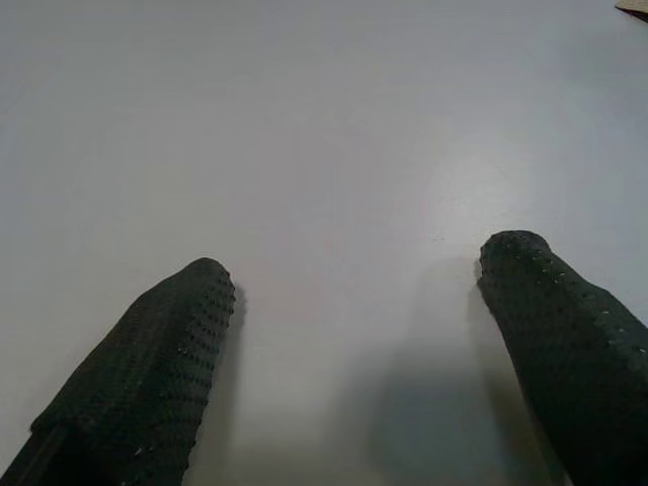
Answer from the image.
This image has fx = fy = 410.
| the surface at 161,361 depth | 0.07 metres |
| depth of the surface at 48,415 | 0.05 metres |
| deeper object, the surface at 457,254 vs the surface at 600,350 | The surface at 457,254 |
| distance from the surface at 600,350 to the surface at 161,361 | 0.07 metres |
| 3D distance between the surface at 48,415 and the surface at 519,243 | 0.09 metres |
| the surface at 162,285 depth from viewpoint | 0.08 metres |
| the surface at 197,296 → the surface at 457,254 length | 0.07 metres |
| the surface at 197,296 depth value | 0.08 metres |
